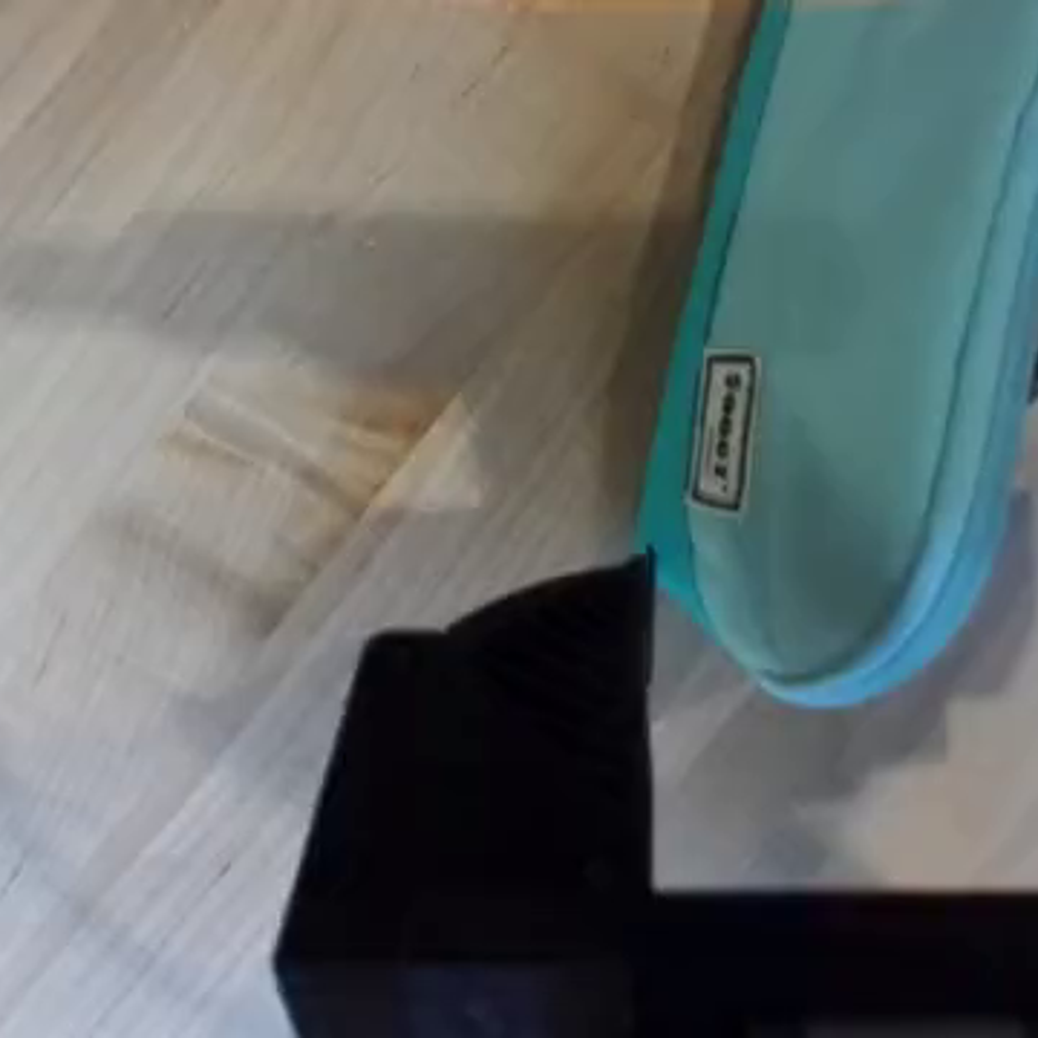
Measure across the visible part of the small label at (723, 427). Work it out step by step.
Physical size ≈ 3.3 cm
Endpoints: (716, 507), (731, 352)
Size in the image = √((731 - 716)² + (507 - 352)²) = 156 px
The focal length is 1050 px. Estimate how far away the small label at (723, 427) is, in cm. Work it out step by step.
Distance = focal length × physical size / size in the image = 1050 × 3.3 / 156 = 22.2 cm
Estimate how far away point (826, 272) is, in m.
0.206
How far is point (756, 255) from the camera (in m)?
0.224
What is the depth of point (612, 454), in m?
0.267
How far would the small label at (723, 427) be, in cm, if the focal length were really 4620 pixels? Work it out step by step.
Distance = focal length × physical size / size in the image = 4620 × 3.3 / 156 = 97.7 cm
